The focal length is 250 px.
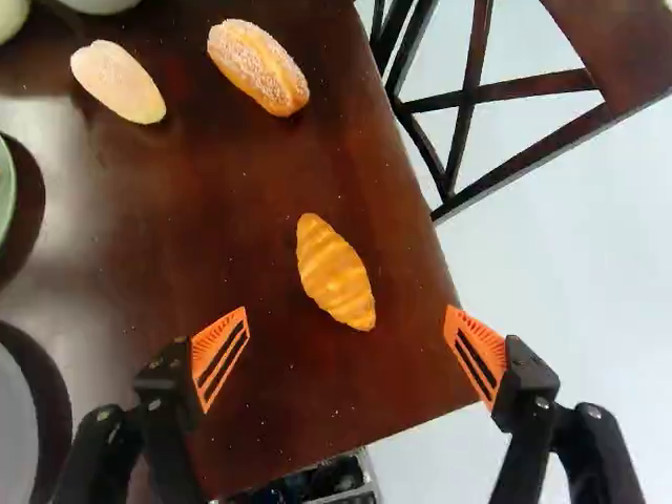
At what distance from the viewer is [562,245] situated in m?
1.132

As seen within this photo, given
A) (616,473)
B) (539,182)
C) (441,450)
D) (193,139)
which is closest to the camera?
(616,473)

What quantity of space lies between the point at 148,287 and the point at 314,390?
0.702 ft

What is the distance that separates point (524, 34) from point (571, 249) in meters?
1.151

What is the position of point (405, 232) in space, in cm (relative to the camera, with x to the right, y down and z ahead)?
(7.5, -3.7, 31.4)

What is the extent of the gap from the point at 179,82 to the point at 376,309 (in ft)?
1.245

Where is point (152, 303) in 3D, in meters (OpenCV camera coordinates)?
(-0.210, 0.045, 0.269)

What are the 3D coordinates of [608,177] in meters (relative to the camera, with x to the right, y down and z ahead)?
(1.304, -0.420, 1.212)

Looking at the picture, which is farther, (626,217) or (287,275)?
(626,217)

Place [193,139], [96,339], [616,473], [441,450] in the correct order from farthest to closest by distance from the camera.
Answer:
[441,450] → [193,139] → [96,339] → [616,473]

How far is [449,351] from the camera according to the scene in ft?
0.962

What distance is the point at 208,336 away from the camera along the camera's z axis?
0.465 ft

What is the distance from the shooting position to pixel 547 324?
106.3 cm

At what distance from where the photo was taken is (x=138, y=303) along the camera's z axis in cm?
26.8

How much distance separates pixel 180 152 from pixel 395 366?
0.360 metres

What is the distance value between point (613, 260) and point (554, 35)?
1.212 metres

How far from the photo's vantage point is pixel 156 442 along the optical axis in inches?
3.57

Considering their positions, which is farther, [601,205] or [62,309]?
[601,205]

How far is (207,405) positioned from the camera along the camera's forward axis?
0.426 ft

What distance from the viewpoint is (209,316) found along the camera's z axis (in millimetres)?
274

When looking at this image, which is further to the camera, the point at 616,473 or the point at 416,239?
the point at 416,239

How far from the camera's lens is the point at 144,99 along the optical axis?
27.4cm

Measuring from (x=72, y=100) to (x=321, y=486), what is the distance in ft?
3.761
